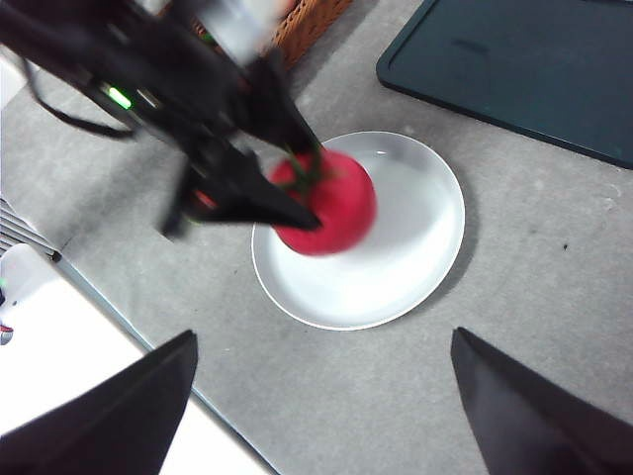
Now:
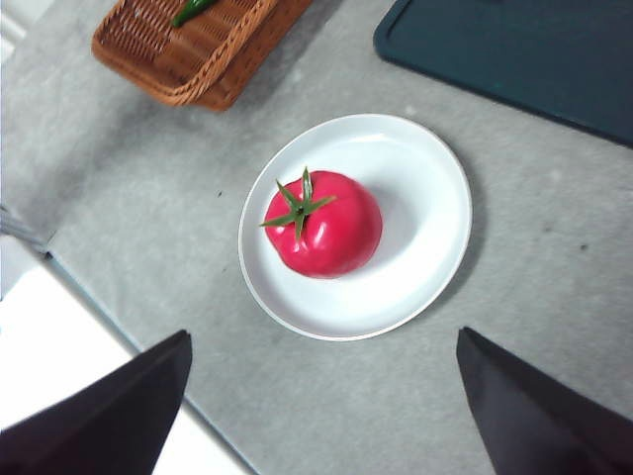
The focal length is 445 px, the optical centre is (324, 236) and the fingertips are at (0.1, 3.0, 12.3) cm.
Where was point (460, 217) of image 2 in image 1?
[454, 220]
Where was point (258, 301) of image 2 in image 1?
[268, 295]
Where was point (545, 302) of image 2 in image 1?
[532, 294]
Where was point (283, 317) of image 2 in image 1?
[291, 310]
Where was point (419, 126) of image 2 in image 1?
[417, 142]
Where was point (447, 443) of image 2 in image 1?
[445, 424]
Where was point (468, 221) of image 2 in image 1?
[462, 224]
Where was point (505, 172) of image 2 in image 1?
[495, 182]
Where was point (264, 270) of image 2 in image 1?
[274, 268]
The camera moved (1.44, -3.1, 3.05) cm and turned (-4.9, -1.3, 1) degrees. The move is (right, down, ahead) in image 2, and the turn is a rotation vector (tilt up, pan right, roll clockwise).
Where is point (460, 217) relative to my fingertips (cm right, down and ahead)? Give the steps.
In image 1: (454, 220)
Lens distortion: small
Corrected for the turn = (454, 220) rotated by (4.9, 1.3, -1) degrees = (465, 179)
Parallax in y = 179 - 217 = -38 px
Pixels from centre = 179 - 236 = -57 px
Depth = (focal length × move down - pixels from centre × move ahead) / parallax = (445 × (-3.1) - (-57) × 3.05) / (-38) = (-1379.5 - (-173.85)) / (-38) = -1205.65 / (-38) = 31.7 cm
Right of the camera = (x - centre x) × depth / focal length = (460 - 324) × 31.7 / 445 = 9.7 cm
Down from the camera = (y - centre y) × depth / focal length = (217 - 236) × 31.7 / 445 = -1.4 cm
Offset = (right, down, depth) - fingertips = (9.7, -1.4, 31.7) - (0.1, 3.0, 12.3) = (9.6, -4.4, 19.4) cm
If I closed now, would that point be between the fingertips? no
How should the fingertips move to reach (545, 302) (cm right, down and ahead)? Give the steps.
In image 1: (532, 294)
Lens distortion: small
Corrected for the turn = (532, 294) rotated by (4.9, 1.3, -1) degrees = (544, 252)
Parallax in y = 252 - 302 = -50 px
Pixels from centre = 252 - 236 = 16 px
Depth = (focal length × move down - pixels from centre × move ahead) / parallax = (445 × (-3.1) - 16 × 3.05) / (-50) = (-1379.5 - 48.8) / (-50) = -1428.3 / (-50) = 28.6 cm
Right of the camera = (x - centre x) × depth / focal length = (545 - 324) × 28.6 / 445 = 14.2 cm
Down from the camera = (y - centre y) × depth / focal length = (302 - 236) × 28.6 / 445 = 4.2 cm
Offset = (right, down, depth) - fingertips = (14.2, 4.2, 28.6) - (0.1, 3.0, 12.3) = (14.1, 1.2, 16.3) cm
If I closed now, would that point be between the fingertips? no
